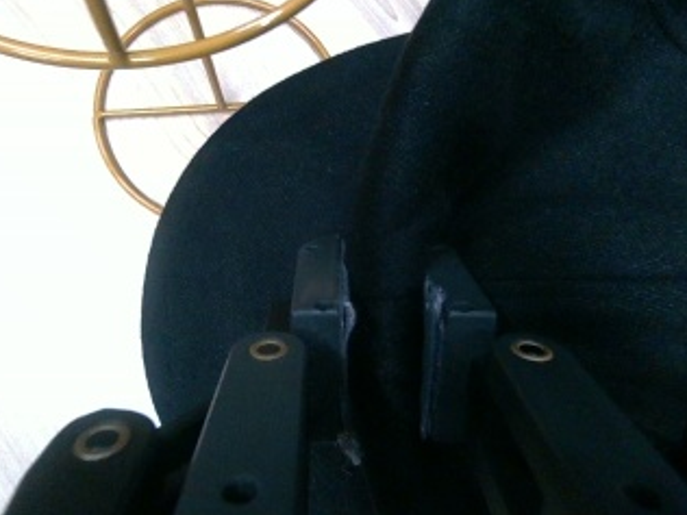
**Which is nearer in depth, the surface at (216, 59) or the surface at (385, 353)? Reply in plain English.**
In the comparison between the surface at (216, 59) and the surface at (385, 353), the closer to the camera is the surface at (385, 353).

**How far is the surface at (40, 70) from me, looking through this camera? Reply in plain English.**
The camera sees the surface at (40, 70) at a depth of 29.4 cm.

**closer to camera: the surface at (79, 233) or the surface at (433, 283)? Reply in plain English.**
The surface at (79, 233) and the surface at (433, 283) differ in depth, and the closer of them is the surface at (433, 283).

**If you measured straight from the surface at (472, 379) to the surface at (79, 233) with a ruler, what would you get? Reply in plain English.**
The real-world distance between the surface at (472, 379) and the surface at (79, 233) is approximately 27.6 cm.

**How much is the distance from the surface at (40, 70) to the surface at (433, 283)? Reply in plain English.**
The segment joining the surface at (40, 70) and the surface at (433, 283) has a length of 32.1 cm.

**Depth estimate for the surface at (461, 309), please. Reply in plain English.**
Looking through the camera, the surface at (461, 309) is about 7.8 cm away.

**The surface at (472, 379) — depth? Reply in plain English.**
The camera sees the surface at (472, 379) at a depth of 7.9 cm.

